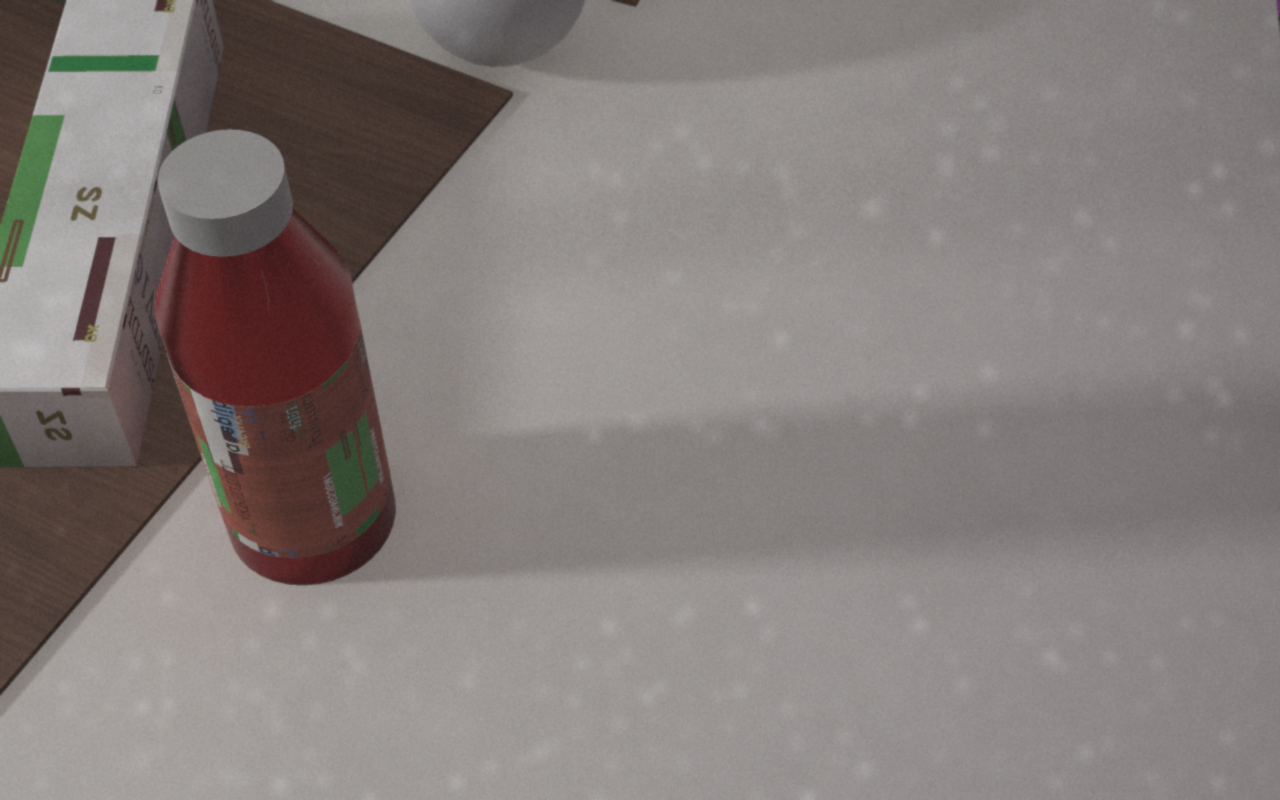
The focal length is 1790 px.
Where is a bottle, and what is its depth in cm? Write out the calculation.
Location: (271, 364)
Endpoints: (178, 387), (360, 326)
Size in pixels = √((360 - 178)² + (387 - 326)²) = 192 px
Real size ≈ 4.9 cm
Distance = focal length · real size / size in pixels = 1790 · 4.9 / 192 = 45.7 cm
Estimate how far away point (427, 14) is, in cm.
62.8
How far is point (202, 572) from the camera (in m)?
0.530
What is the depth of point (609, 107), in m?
0.651
